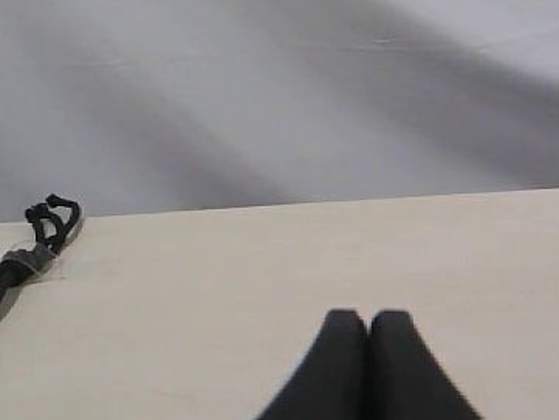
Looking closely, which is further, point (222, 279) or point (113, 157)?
point (113, 157)

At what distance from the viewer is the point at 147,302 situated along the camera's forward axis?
57.0cm

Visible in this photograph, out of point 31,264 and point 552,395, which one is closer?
point 552,395

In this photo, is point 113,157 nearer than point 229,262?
No

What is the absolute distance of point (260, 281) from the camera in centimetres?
57.6

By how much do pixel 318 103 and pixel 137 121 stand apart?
0.677ft

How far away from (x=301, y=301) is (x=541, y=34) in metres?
0.419

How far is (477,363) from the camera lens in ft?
1.477

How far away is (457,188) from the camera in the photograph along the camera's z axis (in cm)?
86.4

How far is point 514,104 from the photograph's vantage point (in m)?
0.805

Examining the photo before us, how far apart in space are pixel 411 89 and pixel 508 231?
0.898 feet

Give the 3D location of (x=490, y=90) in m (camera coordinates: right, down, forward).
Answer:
(0.226, -0.128, 0.801)

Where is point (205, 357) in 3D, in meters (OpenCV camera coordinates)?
(-0.047, 0.094, 0.500)

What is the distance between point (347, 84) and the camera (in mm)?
820

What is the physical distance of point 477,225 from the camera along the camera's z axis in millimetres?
601

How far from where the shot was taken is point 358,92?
0.823m

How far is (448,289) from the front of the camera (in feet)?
1.727

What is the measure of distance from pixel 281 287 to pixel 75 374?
0.150 metres

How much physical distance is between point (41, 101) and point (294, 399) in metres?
0.840

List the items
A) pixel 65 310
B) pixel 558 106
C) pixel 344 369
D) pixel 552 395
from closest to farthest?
pixel 344 369 → pixel 552 395 → pixel 65 310 → pixel 558 106

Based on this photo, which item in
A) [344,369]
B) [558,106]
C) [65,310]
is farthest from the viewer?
[558,106]

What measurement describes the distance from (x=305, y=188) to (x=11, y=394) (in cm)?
46.1

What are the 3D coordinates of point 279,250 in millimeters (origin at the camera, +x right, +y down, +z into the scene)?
(0, 32, 613)
